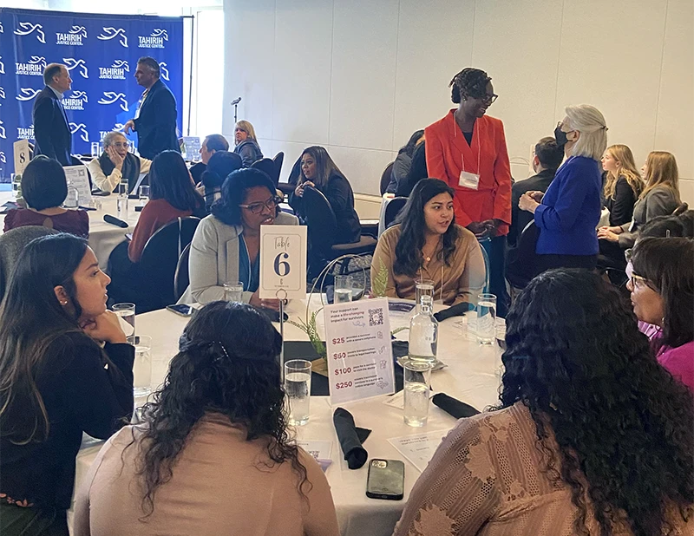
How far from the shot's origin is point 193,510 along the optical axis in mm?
1184

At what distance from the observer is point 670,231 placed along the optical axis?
330cm

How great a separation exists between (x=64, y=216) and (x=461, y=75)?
2.10 m

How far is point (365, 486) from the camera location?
150cm

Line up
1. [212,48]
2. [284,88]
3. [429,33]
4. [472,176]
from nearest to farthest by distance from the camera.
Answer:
[472,176] → [429,33] → [284,88] → [212,48]

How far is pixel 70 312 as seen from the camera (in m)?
1.78

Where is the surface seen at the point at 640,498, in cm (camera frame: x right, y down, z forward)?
(46, 36, 114)

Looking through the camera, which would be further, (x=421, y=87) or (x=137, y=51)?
(x=137, y=51)

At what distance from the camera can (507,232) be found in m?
4.36

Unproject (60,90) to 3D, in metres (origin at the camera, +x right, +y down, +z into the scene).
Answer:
(-2.50, -1.55, 6.39)

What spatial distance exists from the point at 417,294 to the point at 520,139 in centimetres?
424

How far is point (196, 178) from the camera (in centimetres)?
598

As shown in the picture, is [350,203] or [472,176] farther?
[350,203]

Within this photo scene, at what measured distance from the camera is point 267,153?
8789mm

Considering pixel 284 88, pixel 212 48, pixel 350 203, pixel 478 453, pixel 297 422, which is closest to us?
pixel 478 453

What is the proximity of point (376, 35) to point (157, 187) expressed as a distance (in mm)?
4297

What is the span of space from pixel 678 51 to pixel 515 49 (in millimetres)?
1382

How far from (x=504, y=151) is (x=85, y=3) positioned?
26.7 ft

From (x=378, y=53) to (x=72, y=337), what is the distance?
6379 mm

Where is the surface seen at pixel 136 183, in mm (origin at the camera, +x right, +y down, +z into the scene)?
(-1681, -676, 5859)

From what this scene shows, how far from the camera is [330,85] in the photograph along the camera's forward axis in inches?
313

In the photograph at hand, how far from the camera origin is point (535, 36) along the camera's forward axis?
20.4 feet

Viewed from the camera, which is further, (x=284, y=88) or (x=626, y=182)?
(x=284, y=88)
